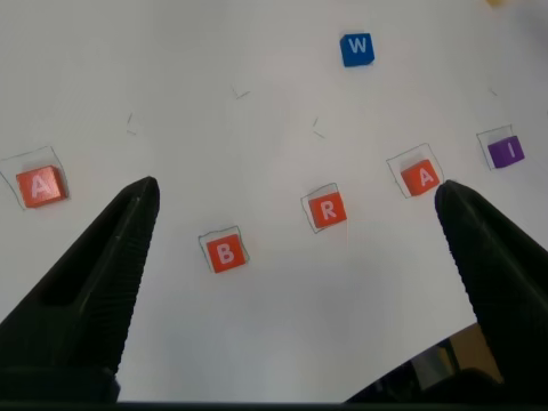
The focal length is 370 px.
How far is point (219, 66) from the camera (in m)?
0.369
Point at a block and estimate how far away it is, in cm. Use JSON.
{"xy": [40, 182], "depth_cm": 31.3}
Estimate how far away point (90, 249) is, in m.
0.090
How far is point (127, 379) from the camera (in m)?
0.332
